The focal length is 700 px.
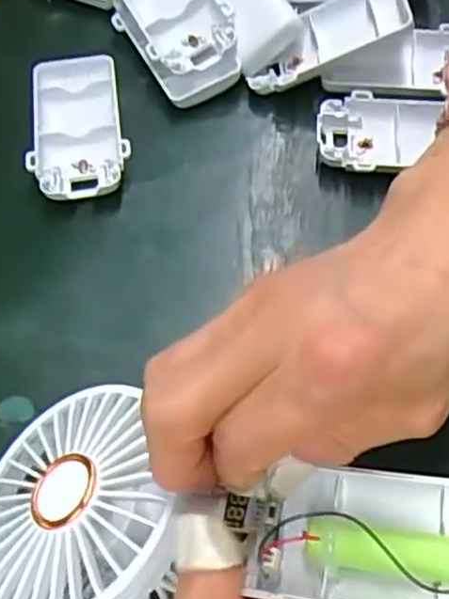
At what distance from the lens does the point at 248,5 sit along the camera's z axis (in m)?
0.391

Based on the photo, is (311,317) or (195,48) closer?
(311,317)

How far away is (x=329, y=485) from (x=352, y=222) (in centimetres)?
17.7

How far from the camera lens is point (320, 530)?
8.70 inches

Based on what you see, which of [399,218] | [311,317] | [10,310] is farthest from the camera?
[10,310]

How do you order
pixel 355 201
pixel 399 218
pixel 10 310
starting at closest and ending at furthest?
pixel 399 218 < pixel 10 310 < pixel 355 201

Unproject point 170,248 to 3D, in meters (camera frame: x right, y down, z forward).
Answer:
(-0.027, -0.025, 0.354)

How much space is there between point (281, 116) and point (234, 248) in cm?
9.6

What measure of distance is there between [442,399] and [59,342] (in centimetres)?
19.2

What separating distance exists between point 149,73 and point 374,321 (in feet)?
0.907

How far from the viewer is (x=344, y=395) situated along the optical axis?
18.5cm

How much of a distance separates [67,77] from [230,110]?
9.4 cm

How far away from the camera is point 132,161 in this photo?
1.243 ft

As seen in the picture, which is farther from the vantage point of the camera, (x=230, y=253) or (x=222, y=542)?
(x=230, y=253)

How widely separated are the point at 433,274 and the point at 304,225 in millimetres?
168

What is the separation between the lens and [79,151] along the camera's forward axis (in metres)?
0.382

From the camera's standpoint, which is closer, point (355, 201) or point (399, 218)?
point (399, 218)

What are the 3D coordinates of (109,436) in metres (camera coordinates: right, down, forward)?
(-0.041, 0.049, 0.253)

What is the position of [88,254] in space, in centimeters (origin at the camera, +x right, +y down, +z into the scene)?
(-6.8, -2.3, 35.6)

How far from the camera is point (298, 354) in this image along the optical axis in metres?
0.186

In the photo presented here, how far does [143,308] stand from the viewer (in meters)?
0.341

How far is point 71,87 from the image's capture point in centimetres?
40.1

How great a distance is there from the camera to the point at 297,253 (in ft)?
1.167
